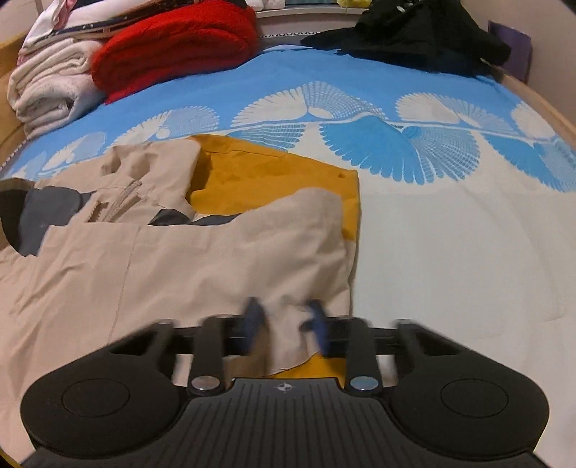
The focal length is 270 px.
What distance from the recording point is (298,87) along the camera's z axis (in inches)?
20.43

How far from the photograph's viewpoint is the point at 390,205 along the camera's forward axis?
273mm

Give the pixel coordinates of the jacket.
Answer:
(216, 259)

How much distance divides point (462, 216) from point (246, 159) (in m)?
0.26

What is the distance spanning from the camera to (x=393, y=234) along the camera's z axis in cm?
24.9

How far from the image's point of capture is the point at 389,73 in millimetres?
560

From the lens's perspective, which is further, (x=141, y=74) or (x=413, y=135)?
(x=141, y=74)

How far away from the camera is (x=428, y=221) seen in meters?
0.25

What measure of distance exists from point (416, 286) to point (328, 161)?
0.643 feet

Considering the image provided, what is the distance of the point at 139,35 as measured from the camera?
547 mm

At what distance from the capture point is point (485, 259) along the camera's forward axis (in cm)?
21.5

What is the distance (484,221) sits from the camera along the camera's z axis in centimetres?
24.4

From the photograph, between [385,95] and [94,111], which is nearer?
[385,95]

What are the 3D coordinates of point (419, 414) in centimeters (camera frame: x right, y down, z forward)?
(2.8, 3.7, 4.4)

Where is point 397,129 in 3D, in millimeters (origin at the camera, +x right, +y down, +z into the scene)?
(175, -177, 372)

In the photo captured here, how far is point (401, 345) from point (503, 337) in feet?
0.60

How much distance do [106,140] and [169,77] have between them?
35.8cm

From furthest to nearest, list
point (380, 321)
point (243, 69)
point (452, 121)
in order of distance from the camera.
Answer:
1. point (243, 69)
2. point (452, 121)
3. point (380, 321)
